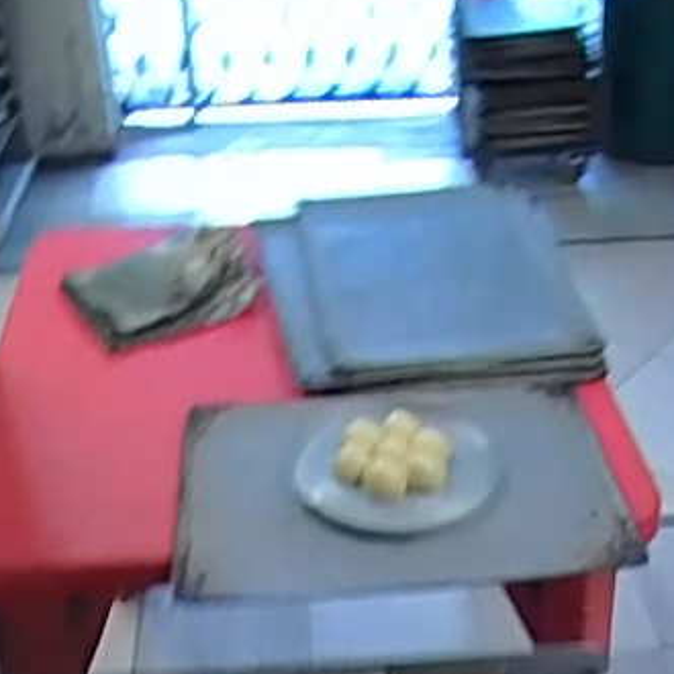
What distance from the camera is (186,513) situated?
1.199 m

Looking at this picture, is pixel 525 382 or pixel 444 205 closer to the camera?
pixel 525 382

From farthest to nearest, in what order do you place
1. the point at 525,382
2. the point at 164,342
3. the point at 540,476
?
the point at 164,342
the point at 525,382
the point at 540,476

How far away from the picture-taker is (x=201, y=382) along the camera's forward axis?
59.76 inches

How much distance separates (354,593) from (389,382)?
33.6 centimetres

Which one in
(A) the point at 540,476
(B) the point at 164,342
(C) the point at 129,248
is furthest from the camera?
(C) the point at 129,248

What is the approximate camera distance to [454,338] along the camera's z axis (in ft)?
5.721

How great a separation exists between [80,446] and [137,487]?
0.090m

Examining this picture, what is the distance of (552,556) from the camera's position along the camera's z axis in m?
1.102

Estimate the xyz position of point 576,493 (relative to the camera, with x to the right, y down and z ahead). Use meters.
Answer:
(0.248, 0.162, 1.195)

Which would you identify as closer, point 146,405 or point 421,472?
point 421,472

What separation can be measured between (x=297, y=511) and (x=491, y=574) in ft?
0.710

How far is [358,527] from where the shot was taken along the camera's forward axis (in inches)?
46.13

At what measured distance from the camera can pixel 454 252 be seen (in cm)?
169.6

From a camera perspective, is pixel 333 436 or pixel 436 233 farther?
pixel 436 233

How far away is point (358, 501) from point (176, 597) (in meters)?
0.210

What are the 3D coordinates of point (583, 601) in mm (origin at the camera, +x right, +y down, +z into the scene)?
(238, 256, 1116)

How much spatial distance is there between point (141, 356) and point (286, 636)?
19.52 inches

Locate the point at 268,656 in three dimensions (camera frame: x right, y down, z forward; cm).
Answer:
(-6.6, 31.0, 112.4)

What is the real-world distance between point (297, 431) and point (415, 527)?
0.194 m

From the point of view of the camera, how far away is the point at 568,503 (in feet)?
3.860

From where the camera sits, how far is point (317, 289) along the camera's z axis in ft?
5.341

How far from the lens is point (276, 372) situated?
154.2 cm
